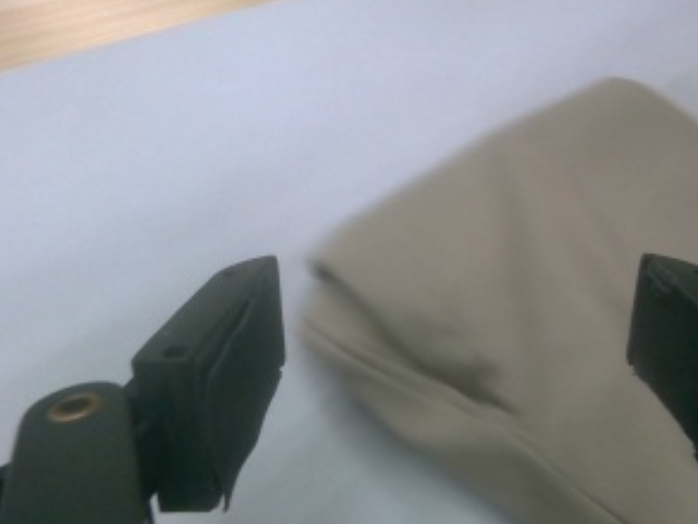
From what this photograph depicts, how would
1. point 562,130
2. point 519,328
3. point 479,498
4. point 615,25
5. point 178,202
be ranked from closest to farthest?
point 479,498 < point 519,328 < point 178,202 < point 562,130 < point 615,25

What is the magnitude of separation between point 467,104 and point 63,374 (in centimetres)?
18.0

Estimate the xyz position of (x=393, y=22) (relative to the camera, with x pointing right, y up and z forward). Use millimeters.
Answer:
(23, 120, 257)

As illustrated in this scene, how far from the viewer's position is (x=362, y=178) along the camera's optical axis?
19.6cm

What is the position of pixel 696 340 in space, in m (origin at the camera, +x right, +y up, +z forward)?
(0.051, -0.012, 0.071)

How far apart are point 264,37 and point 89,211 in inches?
4.60

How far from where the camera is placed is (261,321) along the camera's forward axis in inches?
3.68

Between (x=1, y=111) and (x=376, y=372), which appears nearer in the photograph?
(x=376, y=372)

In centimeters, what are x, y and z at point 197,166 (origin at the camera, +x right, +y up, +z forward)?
(-5.4, 3.5, 19.5)

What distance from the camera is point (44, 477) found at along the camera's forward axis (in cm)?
5.7

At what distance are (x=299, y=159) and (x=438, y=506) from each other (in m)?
0.129

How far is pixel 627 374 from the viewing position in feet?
0.501

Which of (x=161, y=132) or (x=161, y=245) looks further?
(x=161, y=132)

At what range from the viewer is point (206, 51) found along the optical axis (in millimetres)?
234

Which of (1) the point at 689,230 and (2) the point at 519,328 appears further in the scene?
(1) the point at 689,230

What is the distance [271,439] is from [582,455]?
85 millimetres

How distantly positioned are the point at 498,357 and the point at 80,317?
0.405 feet

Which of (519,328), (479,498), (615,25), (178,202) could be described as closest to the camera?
(479,498)

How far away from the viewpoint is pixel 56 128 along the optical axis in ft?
0.665

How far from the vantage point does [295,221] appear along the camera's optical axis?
0.600 ft

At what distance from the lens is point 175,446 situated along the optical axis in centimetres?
7.0

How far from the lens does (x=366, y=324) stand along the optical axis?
156mm

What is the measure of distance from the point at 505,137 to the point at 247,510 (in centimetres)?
16.4
